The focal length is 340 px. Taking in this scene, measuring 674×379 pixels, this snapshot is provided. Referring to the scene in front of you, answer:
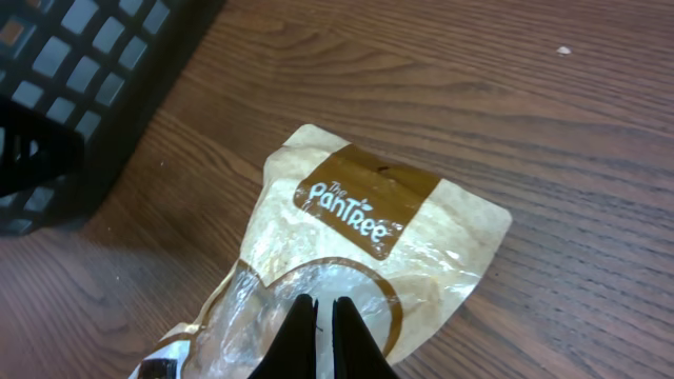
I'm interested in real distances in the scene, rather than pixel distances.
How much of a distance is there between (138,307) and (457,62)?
307 millimetres

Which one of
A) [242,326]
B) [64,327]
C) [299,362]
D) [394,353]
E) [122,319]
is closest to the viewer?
[299,362]

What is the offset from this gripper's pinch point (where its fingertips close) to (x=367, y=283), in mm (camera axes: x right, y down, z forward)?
(19, 18, 94)

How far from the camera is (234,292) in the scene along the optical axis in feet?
0.658

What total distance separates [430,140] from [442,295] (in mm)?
99

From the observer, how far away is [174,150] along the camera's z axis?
31.2 centimetres

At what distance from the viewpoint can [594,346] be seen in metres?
0.162

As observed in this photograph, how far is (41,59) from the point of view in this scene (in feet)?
0.771

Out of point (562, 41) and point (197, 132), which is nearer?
point (562, 41)

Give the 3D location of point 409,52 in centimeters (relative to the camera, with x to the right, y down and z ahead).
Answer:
(5.5, -9.9, 24.9)

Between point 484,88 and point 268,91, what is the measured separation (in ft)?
0.557

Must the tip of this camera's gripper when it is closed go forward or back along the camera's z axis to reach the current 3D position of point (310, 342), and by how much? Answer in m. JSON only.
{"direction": "back", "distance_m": 0.023}

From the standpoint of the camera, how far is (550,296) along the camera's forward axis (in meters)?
0.174

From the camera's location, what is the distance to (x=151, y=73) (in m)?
0.311

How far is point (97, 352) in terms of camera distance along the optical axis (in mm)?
278

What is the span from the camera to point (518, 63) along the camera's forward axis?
0.216 metres

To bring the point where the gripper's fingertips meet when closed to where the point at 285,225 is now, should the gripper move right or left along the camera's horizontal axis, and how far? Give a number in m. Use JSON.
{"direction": "left", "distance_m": 0.029}

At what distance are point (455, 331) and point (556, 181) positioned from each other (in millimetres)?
100

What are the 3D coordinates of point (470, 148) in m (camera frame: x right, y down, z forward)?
(0.085, -0.024, 0.212)

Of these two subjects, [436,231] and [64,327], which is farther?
[64,327]

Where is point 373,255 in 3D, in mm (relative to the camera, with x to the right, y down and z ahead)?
(22, 38, 191)

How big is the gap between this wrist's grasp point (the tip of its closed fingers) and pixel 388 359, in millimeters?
98

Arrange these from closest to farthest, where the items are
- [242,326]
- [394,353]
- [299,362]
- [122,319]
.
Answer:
[299,362] < [394,353] < [242,326] < [122,319]

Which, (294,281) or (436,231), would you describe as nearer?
(436,231)

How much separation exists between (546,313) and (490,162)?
87mm

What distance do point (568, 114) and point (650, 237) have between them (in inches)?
3.00

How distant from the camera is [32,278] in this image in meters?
0.338
